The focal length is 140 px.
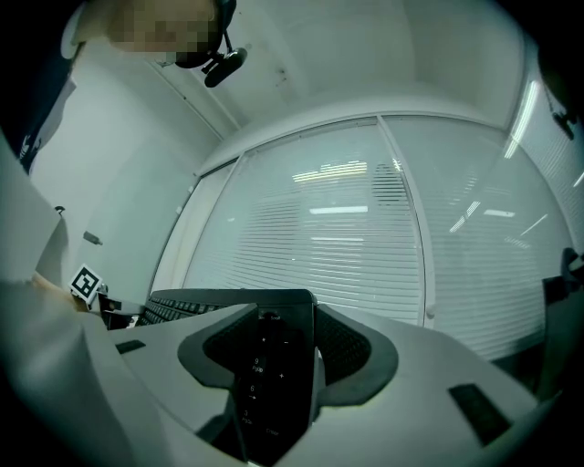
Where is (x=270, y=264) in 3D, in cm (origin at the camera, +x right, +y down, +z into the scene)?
(-8.0, 11.3, 57.7)

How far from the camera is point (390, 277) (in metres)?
0.366

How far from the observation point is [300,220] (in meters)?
0.614

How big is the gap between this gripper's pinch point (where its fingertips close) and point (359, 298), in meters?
0.383

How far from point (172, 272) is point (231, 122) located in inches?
92.85

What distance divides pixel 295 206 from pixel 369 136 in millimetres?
679

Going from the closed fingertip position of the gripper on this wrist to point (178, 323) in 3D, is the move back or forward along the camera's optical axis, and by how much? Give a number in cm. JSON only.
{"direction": "back", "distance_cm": 4.8}

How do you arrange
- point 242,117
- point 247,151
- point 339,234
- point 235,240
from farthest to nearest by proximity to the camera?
point 242,117 → point 247,151 → point 235,240 → point 339,234

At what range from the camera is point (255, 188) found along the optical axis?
0.886 metres

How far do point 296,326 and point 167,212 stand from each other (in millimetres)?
1988

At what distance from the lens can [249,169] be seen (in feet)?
3.518

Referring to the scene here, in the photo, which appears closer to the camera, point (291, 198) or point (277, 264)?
point (277, 264)

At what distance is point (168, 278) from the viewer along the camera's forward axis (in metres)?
1.044

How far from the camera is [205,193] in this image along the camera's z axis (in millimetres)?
1378

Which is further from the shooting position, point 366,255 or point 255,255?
point 255,255

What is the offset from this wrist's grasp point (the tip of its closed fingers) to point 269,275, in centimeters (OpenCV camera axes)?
(-7.4, 10.6, 44.7)

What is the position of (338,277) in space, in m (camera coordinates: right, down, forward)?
(0.165, 0.136, 0.440)

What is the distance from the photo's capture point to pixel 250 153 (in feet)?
4.050

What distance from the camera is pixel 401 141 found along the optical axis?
52.3 cm

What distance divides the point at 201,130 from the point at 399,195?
8.665 ft

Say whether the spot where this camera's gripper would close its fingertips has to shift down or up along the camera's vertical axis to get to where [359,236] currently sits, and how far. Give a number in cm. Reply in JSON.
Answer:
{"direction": "up", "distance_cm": 5.6}

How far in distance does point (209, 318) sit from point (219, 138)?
2804mm

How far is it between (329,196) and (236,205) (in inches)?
24.21

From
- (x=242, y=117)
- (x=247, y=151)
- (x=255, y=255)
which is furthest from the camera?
(x=242, y=117)

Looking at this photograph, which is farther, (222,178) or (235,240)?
(222,178)

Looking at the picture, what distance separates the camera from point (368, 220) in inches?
18.78

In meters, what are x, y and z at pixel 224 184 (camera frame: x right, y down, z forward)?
(-0.564, -0.458, 1.080)
